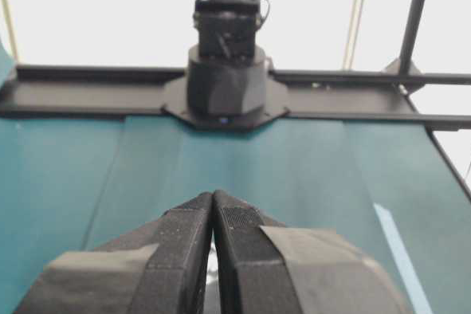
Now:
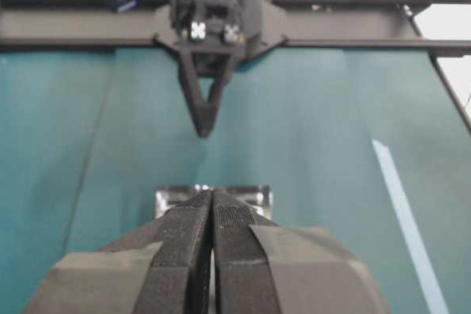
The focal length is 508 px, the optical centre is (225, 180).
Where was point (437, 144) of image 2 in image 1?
[436, 208]
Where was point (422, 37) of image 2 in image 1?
[418, 113]
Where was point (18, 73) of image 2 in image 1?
[31, 137]
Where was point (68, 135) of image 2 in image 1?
[76, 192]
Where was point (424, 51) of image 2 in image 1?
[420, 125]
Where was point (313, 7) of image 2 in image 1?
[313, 85]
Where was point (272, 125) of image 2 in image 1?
[275, 188]
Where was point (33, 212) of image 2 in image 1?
[37, 263]
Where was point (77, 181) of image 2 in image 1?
[83, 235]
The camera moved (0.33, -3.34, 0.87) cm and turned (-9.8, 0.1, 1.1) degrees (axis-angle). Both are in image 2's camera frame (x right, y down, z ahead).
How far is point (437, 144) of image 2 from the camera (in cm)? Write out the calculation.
In image 1: (436, 208)
Lens distortion: small
Corrected for the turn = (436, 208) rotated by (9.8, -0.1, -1.1) degrees = (436, 117)
Shift in y = 117 - 144 = -27 px
Pixels from centre = 117 - 180 = -63 px
Depth = (focal length * move down - pixels from centre * move ahead) / shift = (508 * (-3.34) - (-63) * 0.87) / (-27) = (-1696.72 - (-54.81)) / (-27) = -1641.91 / (-27) = 60.8 cm
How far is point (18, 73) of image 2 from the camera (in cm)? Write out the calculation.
In image 1: (31, 137)
Lens distortion: small
Corrected for the turn = (31, 137) rotated by (9.8, -0.1, -1.1) degrees = (23, 51)
Shift in y = 51 - 73 = -22 px
Pixels from centre = 51 - 180 = -129 px
Depth = (focal length * move down - pixels from centre * move ahead) / shift = (508 * (-3.34) - (-129) * 0.87) / (-22) = (-1696.72 - (-112.23)) / (-22) = -1584.49 / (-22) = 72.0 cm
